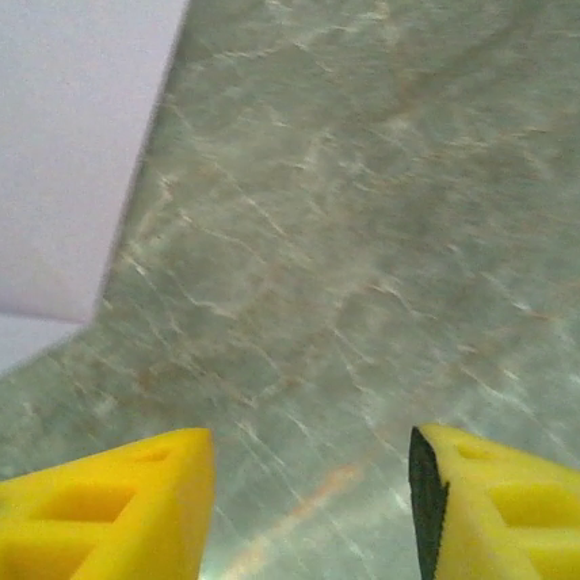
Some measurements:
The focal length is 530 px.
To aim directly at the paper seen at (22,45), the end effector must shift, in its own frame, up.
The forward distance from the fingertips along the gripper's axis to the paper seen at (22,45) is 0.08 m.
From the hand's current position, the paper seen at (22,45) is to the left.
